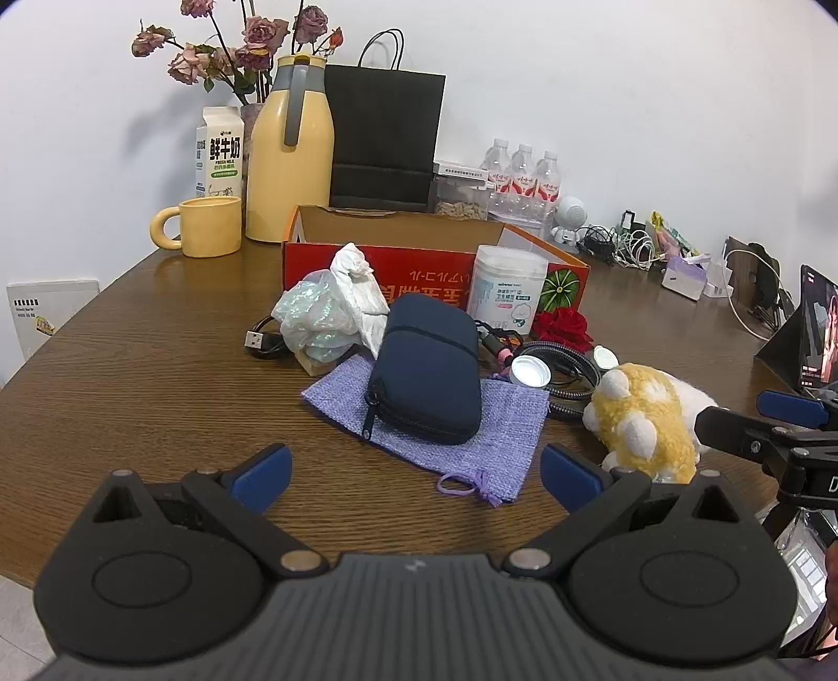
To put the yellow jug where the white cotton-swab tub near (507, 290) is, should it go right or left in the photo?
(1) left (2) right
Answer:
2
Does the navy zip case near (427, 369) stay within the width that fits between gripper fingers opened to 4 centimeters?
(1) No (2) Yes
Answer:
1
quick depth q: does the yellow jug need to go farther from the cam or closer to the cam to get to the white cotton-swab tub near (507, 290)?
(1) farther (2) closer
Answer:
2
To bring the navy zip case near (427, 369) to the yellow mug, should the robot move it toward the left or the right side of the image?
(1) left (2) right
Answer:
1
